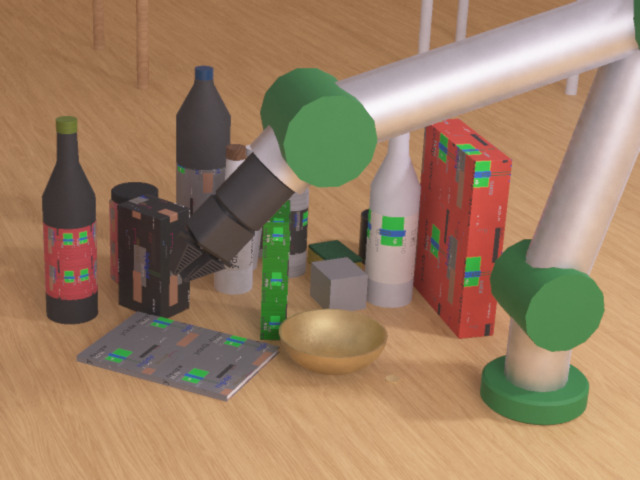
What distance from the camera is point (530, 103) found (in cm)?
307.0

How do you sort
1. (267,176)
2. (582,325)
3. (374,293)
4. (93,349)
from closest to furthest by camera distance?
(267,176), (582,325), (93,349), (374,293)

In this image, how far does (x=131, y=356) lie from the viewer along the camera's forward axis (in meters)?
1.79

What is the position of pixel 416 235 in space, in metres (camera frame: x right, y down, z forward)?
(0.147, -0.007, 1.973)

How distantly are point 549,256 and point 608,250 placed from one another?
64.8 centimetres

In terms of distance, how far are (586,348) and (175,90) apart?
1.45 m

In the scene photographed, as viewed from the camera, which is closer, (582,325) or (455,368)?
(582,325)

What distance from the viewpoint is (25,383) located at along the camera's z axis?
1722mm

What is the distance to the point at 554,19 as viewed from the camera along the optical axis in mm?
1516

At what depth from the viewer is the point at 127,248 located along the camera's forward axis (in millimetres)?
1907

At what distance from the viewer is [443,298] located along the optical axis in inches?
76.69

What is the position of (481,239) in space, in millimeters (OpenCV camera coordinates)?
(231, -1, 1847)

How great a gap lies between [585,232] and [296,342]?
451 millimetres

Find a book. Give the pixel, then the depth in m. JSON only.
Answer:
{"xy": [180, 355], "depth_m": 1.796}

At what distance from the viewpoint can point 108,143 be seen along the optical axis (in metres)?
2.65

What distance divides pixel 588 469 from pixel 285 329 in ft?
1.54

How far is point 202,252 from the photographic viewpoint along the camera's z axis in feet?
5.04

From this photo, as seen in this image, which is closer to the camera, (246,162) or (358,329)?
(246,162)
